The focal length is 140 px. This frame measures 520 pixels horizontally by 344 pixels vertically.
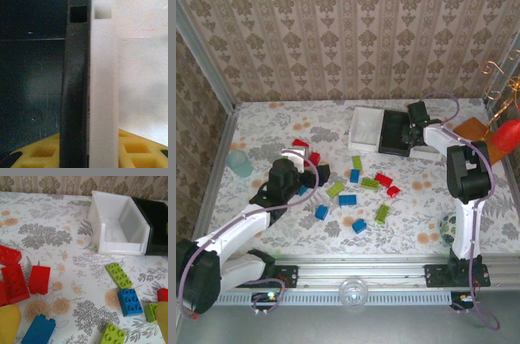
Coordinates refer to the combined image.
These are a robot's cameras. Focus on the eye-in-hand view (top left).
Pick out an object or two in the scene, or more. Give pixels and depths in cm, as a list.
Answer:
- black bin (75,87): 5.3 cm
- white bin (103,87): 5.1 cm

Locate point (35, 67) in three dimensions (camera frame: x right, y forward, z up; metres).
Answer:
(-0.049, 0.137, 0.017)

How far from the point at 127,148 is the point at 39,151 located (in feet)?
0.15

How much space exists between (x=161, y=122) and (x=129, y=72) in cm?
5.1

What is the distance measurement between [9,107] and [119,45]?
122 millimetres

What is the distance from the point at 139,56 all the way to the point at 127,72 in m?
0.02

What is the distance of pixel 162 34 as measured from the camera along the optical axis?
121 mm

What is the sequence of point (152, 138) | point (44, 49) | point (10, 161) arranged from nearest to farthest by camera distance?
point (10, 161) → point (152, 138) → point (44, 49)

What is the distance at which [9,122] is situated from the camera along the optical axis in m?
0.13

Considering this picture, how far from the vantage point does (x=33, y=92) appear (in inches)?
5.30

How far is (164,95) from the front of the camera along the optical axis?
117mm

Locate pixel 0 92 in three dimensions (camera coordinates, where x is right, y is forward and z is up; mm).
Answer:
(-83, 139, -9)

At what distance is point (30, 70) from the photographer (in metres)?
0.14

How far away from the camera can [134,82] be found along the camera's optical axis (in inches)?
4.80

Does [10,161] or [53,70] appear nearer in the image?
[10,161]

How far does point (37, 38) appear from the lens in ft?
0.46

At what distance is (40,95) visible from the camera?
0.438 ft

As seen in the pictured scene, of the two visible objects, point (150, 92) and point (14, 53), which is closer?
point (150, 92)
